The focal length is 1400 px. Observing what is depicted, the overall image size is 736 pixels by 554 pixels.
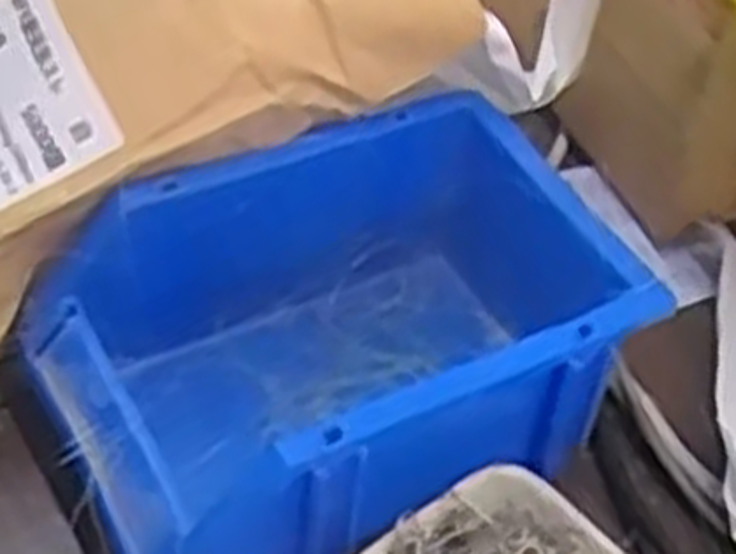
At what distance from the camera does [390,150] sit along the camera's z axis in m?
0.496

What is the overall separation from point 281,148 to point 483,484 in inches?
5.12

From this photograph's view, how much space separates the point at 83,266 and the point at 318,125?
94mm

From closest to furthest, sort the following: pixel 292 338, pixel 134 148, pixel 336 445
1. pixel 336 445
2. pixel 134 148
3. pixel 292 338

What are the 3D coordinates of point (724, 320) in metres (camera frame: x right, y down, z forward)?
(0.131, 0.016, 0.518)

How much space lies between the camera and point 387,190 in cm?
50.8

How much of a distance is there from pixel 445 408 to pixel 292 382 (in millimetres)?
105

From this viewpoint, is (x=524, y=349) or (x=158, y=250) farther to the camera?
(x=158, y=250)

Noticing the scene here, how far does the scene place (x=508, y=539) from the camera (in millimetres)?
436

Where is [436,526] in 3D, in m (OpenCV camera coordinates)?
(0.021, 0.076, 0.438)

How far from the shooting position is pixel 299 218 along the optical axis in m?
0.498

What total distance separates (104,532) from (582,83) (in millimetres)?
273

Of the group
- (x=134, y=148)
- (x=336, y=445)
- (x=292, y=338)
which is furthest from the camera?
(x=292, y=338)

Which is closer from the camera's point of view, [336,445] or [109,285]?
[336,445]

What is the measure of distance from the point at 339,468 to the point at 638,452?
135 millimetres

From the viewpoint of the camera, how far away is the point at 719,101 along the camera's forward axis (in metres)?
0.506

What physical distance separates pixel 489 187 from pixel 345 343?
0.078m

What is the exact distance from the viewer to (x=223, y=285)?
49.8 cm

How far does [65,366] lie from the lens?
463mm

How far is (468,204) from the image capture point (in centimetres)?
51.4

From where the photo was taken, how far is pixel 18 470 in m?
0.484

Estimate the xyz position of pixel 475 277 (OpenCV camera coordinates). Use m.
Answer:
(0.041, 0.000, 0.537)

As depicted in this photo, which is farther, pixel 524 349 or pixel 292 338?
pixel 292 338
